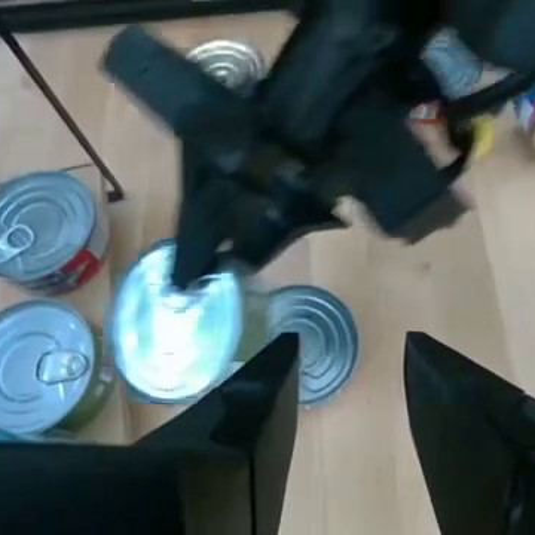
> Are the fingertips left or right of the silver lid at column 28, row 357 from this viewpoint? Format: JSON
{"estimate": "right"}
> Which sideways direction is away from the silver-lidded tin at column 183, row 332 for the gripper, left or right? Format: JSON
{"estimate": "right"}
> Moving forward 8.8 centimetres, would the gripper's fingertips stop short of the silver-lidded tin at column 183, row 332? Format: JSON
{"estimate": true}
